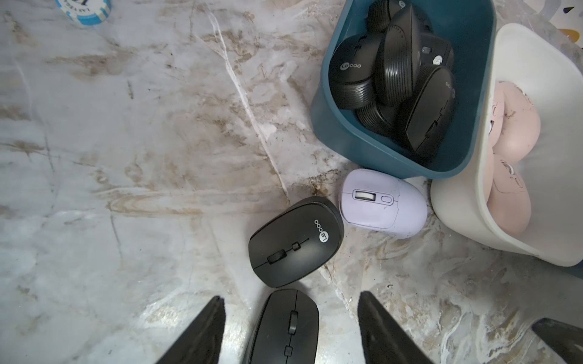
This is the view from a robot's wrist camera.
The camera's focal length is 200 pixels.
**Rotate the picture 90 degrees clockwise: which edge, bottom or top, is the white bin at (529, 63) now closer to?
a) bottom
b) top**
a

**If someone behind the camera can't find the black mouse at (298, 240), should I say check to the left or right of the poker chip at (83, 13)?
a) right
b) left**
a

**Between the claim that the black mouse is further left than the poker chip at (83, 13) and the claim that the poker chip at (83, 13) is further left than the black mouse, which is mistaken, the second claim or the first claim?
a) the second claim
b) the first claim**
b

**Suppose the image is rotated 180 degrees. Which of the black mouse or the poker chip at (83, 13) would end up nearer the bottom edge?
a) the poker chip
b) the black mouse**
a

